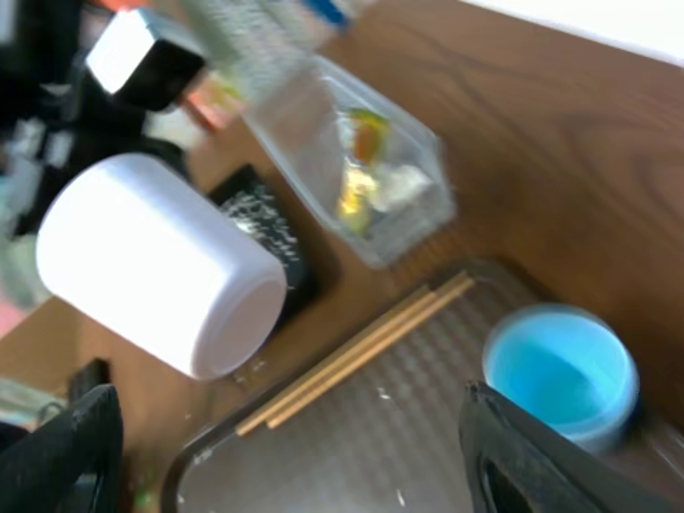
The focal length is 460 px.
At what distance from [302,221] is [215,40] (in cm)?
40.8

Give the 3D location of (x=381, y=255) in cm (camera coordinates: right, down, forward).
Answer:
(3.8, -0.1, 47.9)

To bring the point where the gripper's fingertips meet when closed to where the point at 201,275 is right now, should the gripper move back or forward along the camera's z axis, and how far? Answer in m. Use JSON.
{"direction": "forward", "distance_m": 0.069}

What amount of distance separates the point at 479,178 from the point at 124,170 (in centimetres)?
40.3

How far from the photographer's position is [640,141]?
0.443 m

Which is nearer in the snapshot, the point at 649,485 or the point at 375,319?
the point at 649,485

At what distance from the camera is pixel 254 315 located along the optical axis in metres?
0.187

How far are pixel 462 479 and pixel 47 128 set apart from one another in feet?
1.158

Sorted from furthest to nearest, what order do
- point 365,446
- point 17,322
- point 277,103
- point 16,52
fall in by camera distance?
point 17,322, point 277,103, point 365,446, point 16,52

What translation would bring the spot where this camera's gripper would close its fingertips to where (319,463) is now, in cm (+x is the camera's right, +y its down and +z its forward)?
(-1.0, 14.9, 31.4)

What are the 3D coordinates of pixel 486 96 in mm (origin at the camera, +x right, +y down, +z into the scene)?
(171, -192, 570)

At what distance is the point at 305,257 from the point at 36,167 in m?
0.375

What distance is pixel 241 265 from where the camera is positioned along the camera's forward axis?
170 millimetres

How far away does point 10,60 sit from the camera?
23.9 centimetres

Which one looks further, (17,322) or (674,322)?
(17,322)

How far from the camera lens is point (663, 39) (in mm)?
464

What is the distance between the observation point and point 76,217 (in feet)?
0.553

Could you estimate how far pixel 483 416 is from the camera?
8.6cm

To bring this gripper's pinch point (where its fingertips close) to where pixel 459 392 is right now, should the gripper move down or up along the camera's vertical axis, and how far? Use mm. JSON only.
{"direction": "down", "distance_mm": 77}

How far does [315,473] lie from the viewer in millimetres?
405

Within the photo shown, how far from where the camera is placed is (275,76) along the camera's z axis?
2.817ft

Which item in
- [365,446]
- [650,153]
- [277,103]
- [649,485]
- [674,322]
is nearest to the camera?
[649,485]

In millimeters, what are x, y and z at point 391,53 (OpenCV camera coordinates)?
(74, -313, 720)

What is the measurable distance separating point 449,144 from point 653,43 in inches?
8.15

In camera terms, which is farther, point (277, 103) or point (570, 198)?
point (277, 103)

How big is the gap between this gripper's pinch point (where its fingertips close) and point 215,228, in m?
0.102

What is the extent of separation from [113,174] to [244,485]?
1.166 feet
